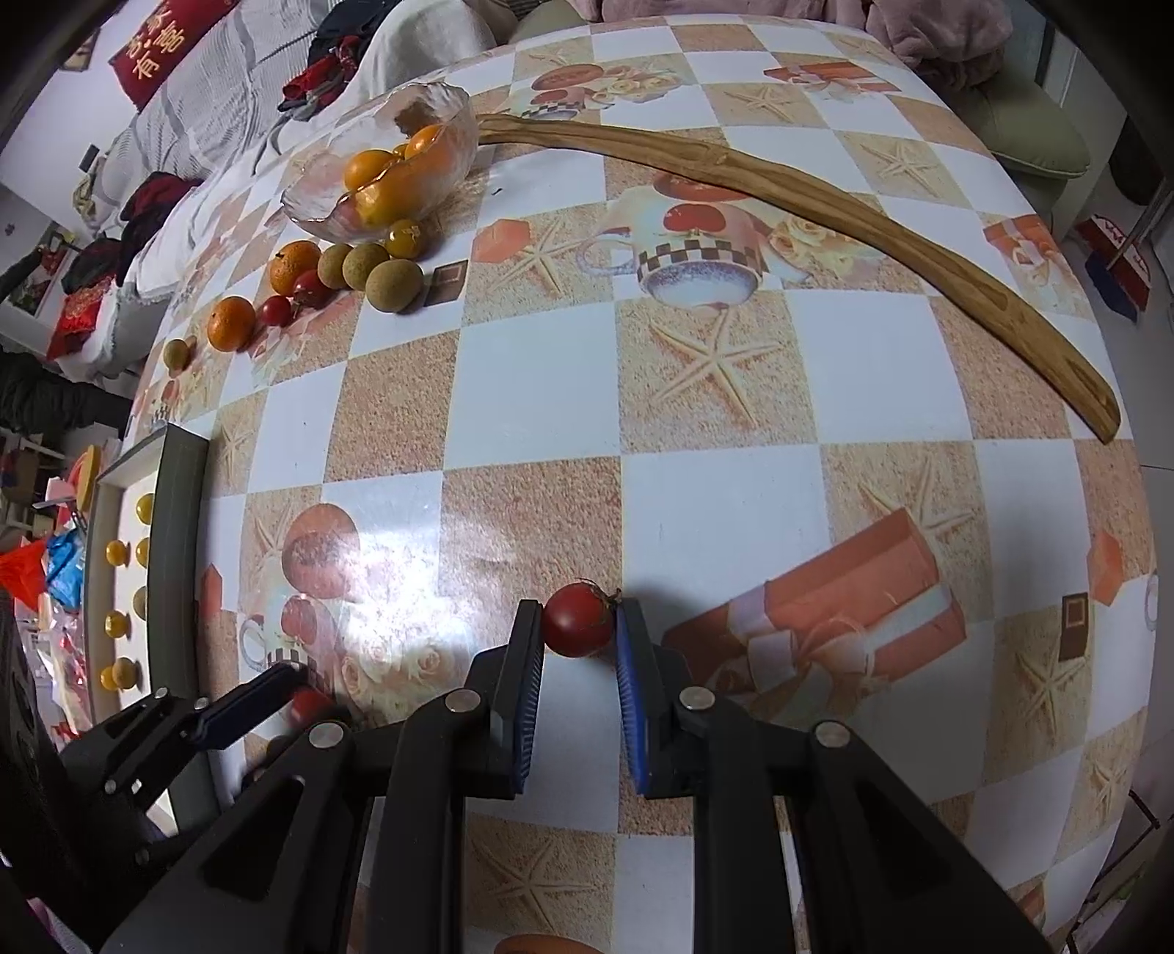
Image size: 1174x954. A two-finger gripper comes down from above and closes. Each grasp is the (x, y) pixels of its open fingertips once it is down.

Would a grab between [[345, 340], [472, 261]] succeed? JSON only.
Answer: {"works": true}

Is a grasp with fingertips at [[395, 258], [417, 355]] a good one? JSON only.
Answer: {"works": false, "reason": "blocked"}

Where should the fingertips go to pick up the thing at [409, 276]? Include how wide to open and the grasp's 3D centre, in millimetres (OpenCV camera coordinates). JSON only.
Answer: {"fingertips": [[361, 311], [448, 275]], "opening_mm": 51, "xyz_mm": [-82, -99, 187]}

